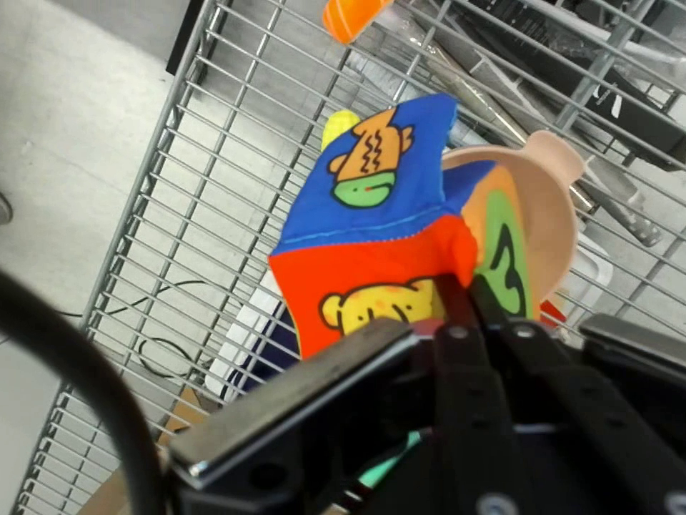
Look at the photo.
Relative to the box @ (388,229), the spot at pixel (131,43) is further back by 93.7 cm.
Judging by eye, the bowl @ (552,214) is 32.9 cm from the camera.
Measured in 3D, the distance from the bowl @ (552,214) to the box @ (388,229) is 19.9 cm.
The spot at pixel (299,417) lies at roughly 9.4 cm from the camera.
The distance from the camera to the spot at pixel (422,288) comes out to 17.0 cm.
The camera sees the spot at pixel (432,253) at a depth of 16.4 cm.
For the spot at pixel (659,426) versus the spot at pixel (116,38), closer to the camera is the spot at pixel (659,426).
